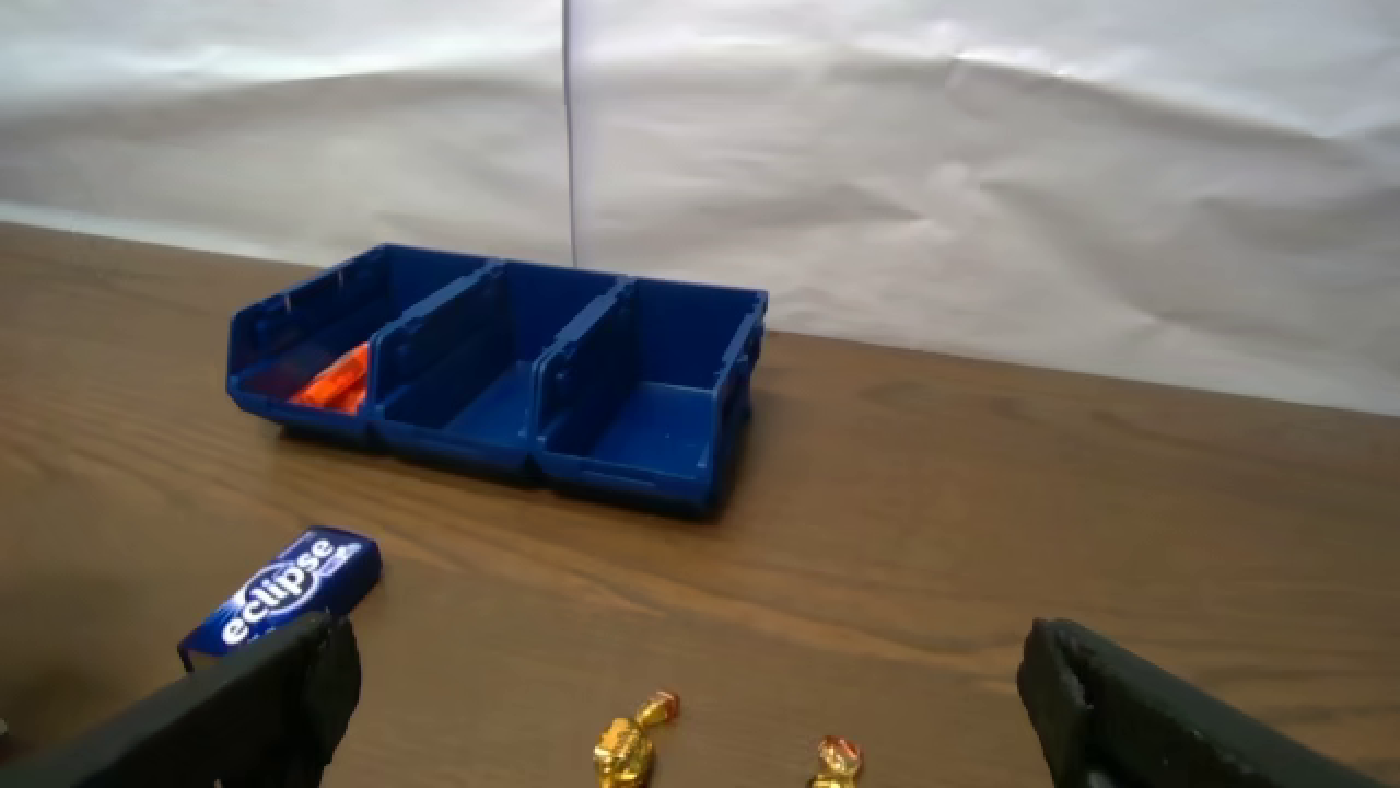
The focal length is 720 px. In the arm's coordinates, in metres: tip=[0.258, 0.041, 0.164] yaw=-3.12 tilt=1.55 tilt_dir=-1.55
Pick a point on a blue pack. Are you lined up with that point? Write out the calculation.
Blue pack: at (318, 576)
Where the gripper would land if it went straight down: below the picture
Gap right in the picture ~ -0.162 m
Gap up in the picture ~ 0.156 m
Picture right, in the arm's axes = (cos(yaw), sin(yaw)) = (cos(-3.12), sin(-3.12)) = (-1.000, -0.022)
Picture up, in the arm's axes = (-sin(yaw), cos(yaw)) = (0.022, -1.000)
Move = gap right * picture right + gap up * picture up = -0.162 * (-1.000, -0.022) + 0.156 * (0.022, -1.000) = (0.165, -0.152) m
Goal = tip + move = (0.258, 0.041) + (0.165, -0.152) = (0.423, -0.111) m
Distance to move = sqrt(0.165**2 + (-0.152)**2) = 0.224 m
Lined up (within 0.02 m)? 0.224 >= 0.02, so no
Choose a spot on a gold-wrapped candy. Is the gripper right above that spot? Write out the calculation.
Gold-wrapped candy: at (624, 751)
Where the gripper would land if it went straight down: below the picture
Gap right in the picture ~ -0.023 m
Gap up in the picture ~ 0.094 m
Picture right, in the arm's axes = (cos(yaw), sin(yaw)) = (cos(-3.12), sin(-3.12)) = (-1.000, -0.022)
Picture up, in the arm's axes = (-sin(yaw), cos(yaw)) = (0.022, -1.000)
Move = gap right * picture right + gap up * picture up = -0.023 * (-1.000, -0.022) + 0.094 * (0.022, -1.000) = (0.025, -0.093) m
Goal = tip + move = (0.258, 0.041) + (0.025, -0.093) = (0.283, -0.052) m
Distance to move = sqrt(0.025**2 + (-0.093)**2) = 0.096 m
Lined up (within 0.02 m)? 0.096 >= 0.02, so no
